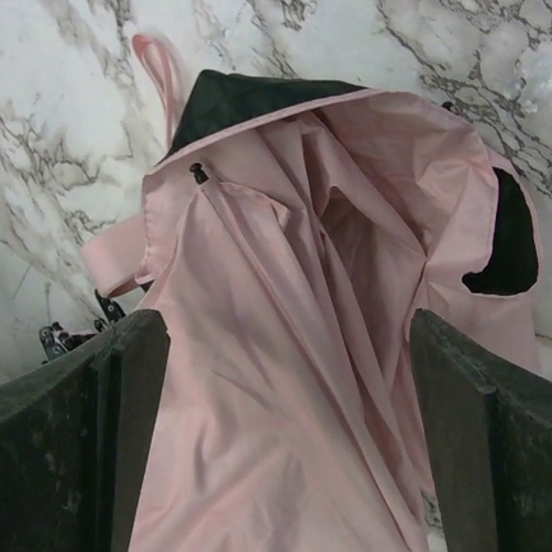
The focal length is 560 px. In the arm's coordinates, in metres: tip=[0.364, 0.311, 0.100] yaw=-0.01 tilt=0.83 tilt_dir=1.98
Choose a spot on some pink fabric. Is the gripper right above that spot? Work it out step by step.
Pink fabric: at (297, 311)
Spot straight below the gripper: (302, 312)
Gap right in the image ≈ -0.001 m
Gap up in the image ≈ 0.000 m
Image right, in the arm's axes = (cos(yaw), sin(yaw)) = (cos(-0.01), sin(-0.01)) = (1.000, -0.010)
Image up, in the arm's axes = (-sin(yaw), cos(yaw)) = (0.010, 1.000)
Move = gap right · image right + gap up · image up = -0.001 · (1.000, -0.010) + 0.000 · (0.010, 1.000) = (-0.001, 0.000) m
Goal = tip + move = (0.364, 0.311) + (-0.001, 0.000) = (0.363, 0.311) m
Length of the move = √((-0.001)² + 0.000²) = 0.001 m
Lined up (within 0.02 m)? 0.001 < 0.02, so yes
